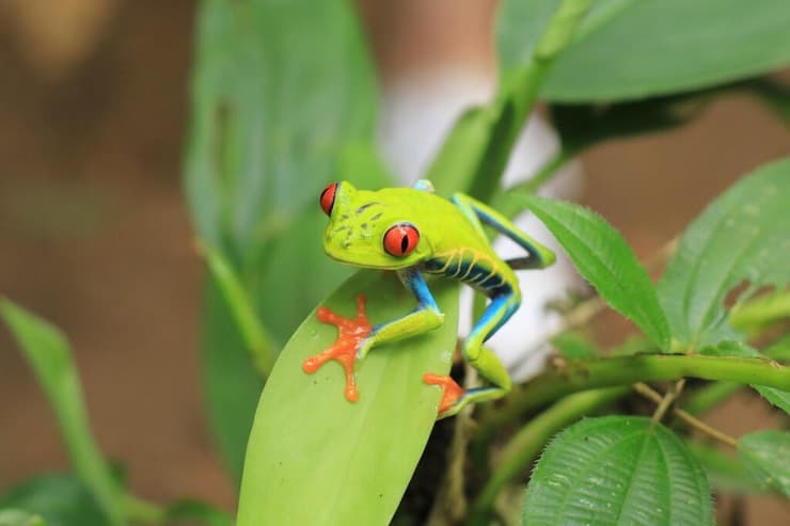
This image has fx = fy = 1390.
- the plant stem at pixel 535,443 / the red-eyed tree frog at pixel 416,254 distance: 4.8cm
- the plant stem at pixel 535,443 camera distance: 25.3cm
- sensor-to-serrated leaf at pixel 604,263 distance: 22.2cm
